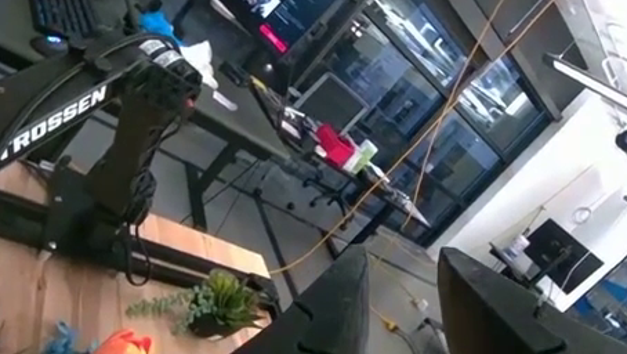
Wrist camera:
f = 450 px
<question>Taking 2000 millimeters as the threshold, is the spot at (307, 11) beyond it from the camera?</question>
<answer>No</answer>
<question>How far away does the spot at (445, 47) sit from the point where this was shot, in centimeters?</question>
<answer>Around 409.5 centimeters</answer>
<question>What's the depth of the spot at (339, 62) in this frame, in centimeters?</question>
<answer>Around 401.8 centimeters</answer>
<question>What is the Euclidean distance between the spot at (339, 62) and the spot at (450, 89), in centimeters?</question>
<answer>Around 114.9 centimeters</answer>
